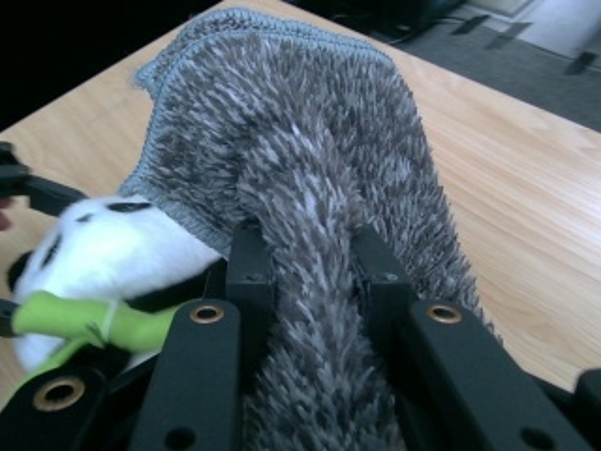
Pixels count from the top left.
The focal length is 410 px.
**Question:** Find out if the grey cloth near 293,179 is farther than 20 cm from the camera
**Answer:** nope

**Question:** Depth reading at the spot at pixel 560,262? Round it.
**Answer:** Somewhere near 30 cm.

**Question:** depth of the spot at pixel 556,19
Round it.
**Answer:** That's 152 cm.

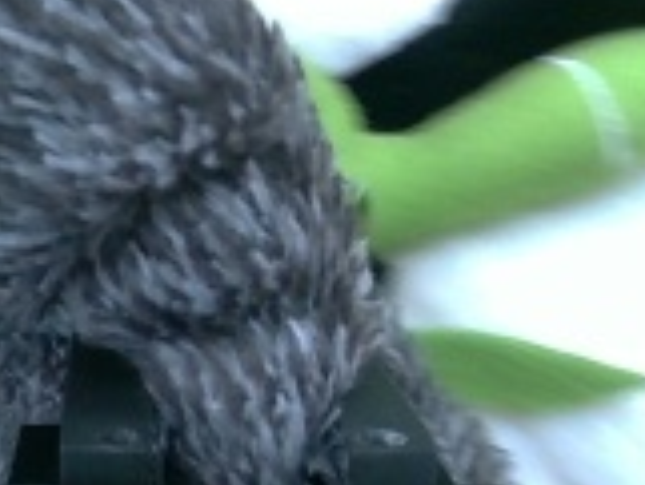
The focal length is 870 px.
**Question:** Find out if the spot at pixel 178,482 is farther than 10 cm from the camera
**Answer:** nope

**Question:** Depth reading at the spot at pixel 42,34? Round it.
**Answer:** Somewhere near 7 cm.

**Question:** depth of the spot at pixel 298,470
Round it.
**Answer:** That's 8 cm.

